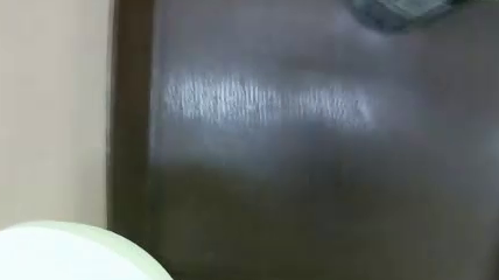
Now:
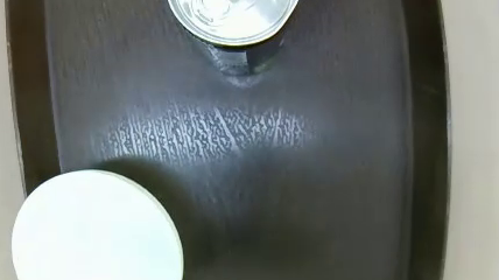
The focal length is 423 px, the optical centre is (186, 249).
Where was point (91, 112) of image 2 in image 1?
[199, 36]
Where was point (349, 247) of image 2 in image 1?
[454, 239]
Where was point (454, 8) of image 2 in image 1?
out of view
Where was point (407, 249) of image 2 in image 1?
out of view
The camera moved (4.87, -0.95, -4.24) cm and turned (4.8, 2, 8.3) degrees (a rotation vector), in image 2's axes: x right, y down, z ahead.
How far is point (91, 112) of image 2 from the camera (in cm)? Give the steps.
In image 1: (199, 36)
Lens distortion: too large to triangulate
Estimated depth ≈ 27.8 cm
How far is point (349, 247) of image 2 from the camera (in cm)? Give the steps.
In image 1: (454, 239)
Lens distortion: too large to triangulate
Estimated depth ≈ 28.4 cm
